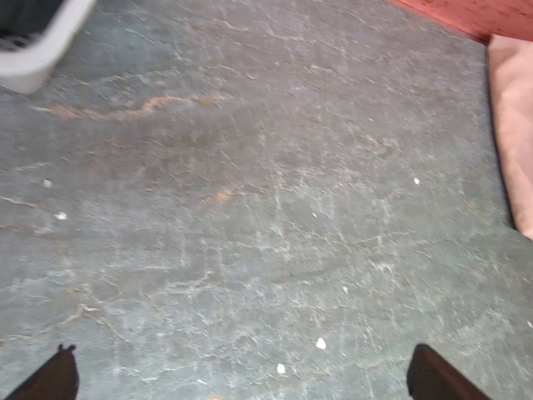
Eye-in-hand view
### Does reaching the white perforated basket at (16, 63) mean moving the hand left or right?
Left

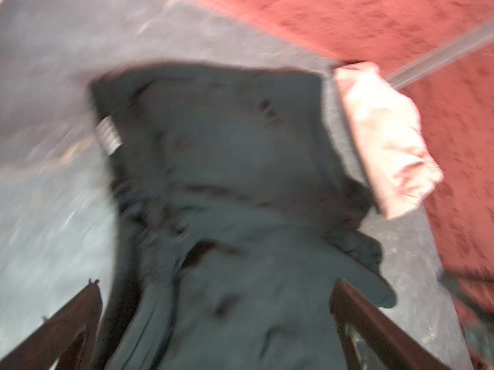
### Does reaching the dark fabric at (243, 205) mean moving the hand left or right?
Right

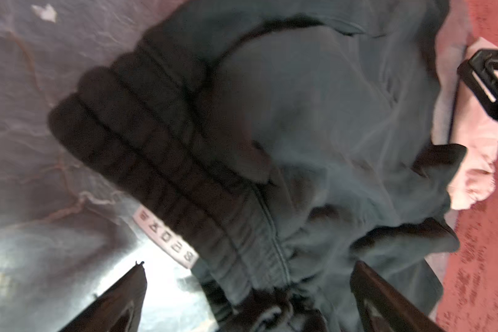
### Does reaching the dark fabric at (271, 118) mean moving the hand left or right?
Right

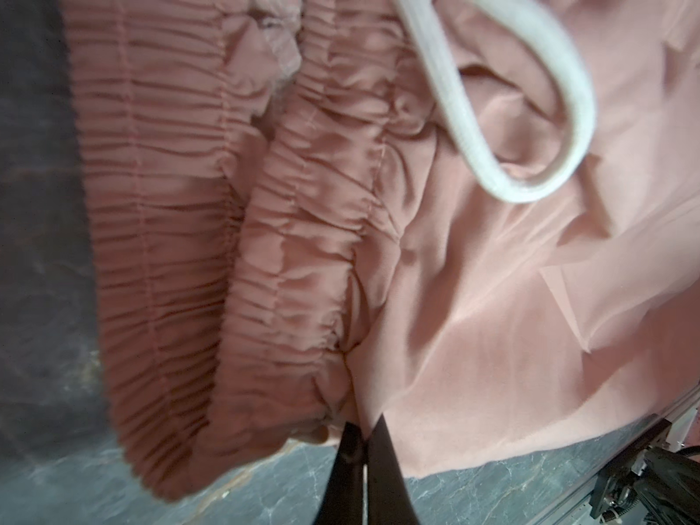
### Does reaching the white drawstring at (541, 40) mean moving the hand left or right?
Right

